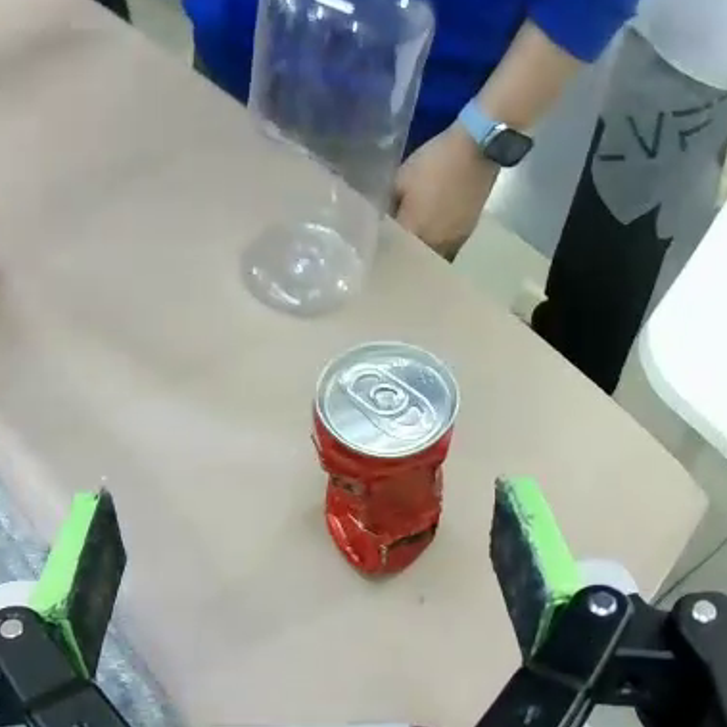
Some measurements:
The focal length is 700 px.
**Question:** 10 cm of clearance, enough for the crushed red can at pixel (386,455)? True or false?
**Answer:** true

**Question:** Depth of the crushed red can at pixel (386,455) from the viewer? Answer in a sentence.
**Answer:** I'd say 22.8 cm.

